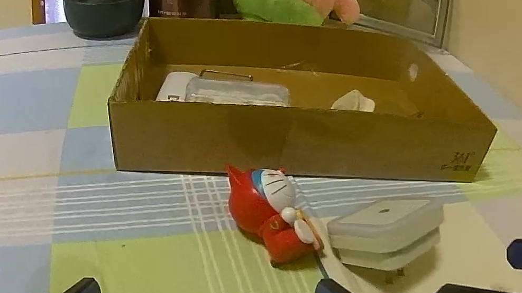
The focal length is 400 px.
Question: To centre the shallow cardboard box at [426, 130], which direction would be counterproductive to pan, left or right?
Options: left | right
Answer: left

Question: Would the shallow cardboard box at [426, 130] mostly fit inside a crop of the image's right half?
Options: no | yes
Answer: yes

